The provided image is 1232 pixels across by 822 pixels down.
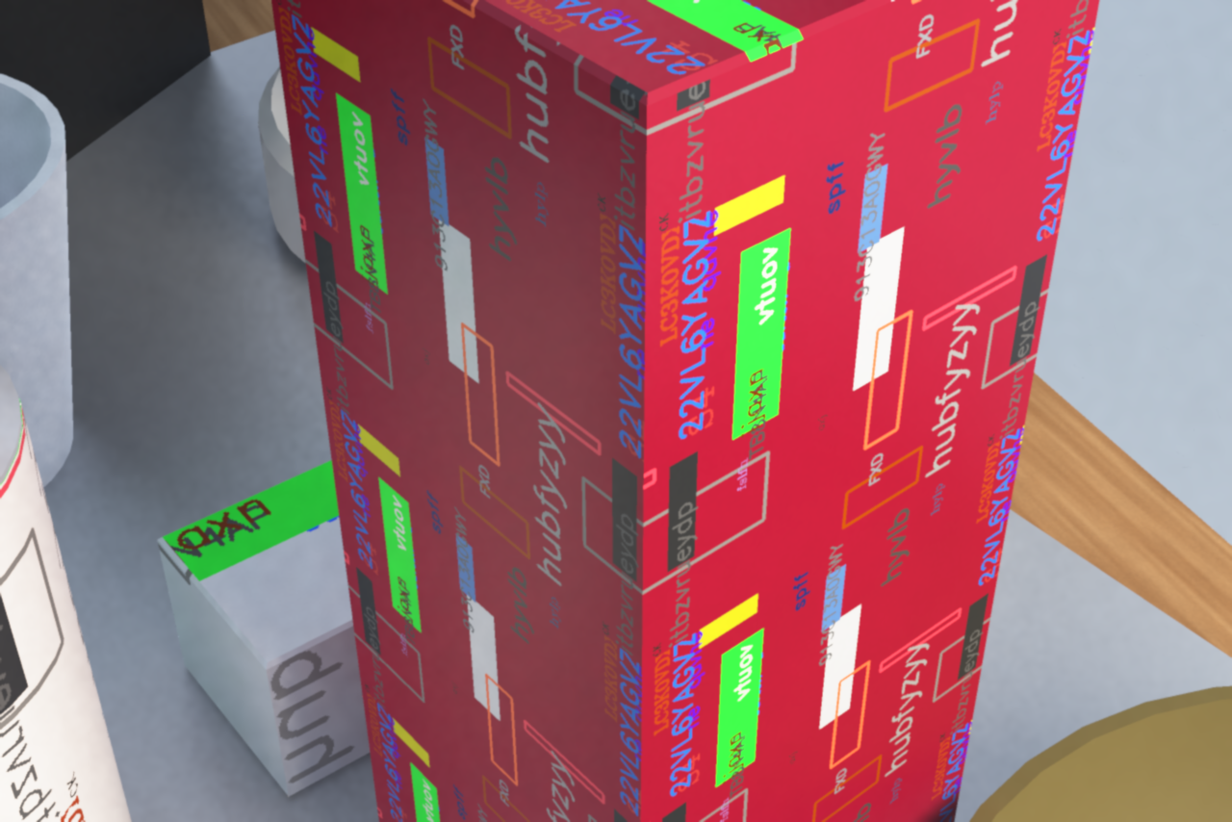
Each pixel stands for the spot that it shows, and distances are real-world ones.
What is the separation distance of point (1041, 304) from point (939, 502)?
1.20 inches

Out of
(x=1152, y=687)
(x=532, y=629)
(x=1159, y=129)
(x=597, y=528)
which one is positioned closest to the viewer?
(x=597, y=528)

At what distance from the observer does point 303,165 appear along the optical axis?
0.24m

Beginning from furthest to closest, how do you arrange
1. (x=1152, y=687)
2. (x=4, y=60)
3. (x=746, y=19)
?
(x=4, y=60), (x=1152, y=687), (x=746, y=19)

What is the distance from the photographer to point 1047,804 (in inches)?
12.07

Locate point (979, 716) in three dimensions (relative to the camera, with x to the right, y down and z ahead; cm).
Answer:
(7.4, 6.2, 37.0)

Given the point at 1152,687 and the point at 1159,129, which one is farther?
the point at 1159,129

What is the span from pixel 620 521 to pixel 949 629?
8.2cm

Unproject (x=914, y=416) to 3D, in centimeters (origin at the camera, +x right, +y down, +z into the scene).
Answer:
(3.8, 0.1, 23.5)

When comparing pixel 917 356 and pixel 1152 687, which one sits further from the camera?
pixel 1152 687

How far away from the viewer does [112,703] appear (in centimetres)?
37.3

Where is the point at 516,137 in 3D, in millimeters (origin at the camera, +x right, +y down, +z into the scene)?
(-11, -29, 193)

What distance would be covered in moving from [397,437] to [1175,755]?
0.15 metres

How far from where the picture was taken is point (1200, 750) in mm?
318

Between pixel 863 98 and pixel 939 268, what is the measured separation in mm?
34

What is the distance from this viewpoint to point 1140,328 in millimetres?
2005

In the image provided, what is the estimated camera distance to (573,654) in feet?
0.77

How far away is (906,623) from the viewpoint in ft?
0.86

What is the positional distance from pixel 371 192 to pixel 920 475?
0.08 m

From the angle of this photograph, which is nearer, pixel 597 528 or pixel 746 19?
pixel 746 19

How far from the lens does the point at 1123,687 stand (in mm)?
376

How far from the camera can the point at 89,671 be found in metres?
0.29

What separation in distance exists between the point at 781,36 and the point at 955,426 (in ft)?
0.26
